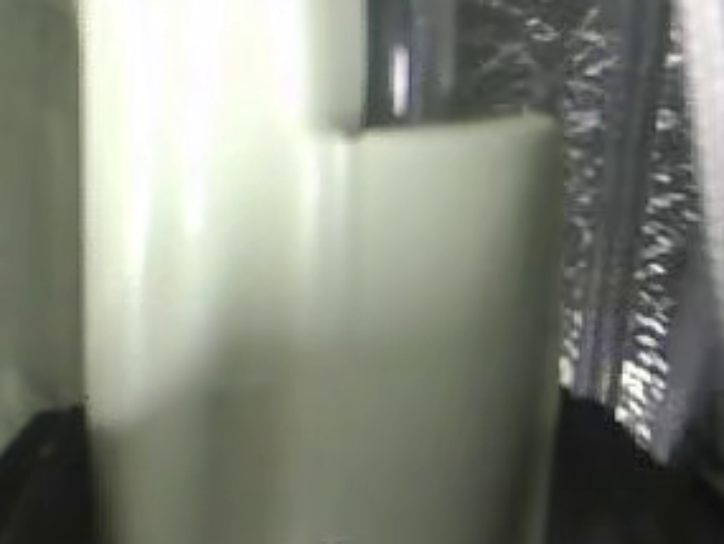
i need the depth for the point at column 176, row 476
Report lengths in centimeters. 10.1 cm.
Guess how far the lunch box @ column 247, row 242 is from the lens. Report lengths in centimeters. 9.2 cm.
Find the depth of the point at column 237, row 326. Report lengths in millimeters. 94 mm.
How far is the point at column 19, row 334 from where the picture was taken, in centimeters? 13.1 cm.
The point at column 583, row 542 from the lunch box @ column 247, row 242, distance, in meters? 0.035 m.
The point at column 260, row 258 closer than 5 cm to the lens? No.
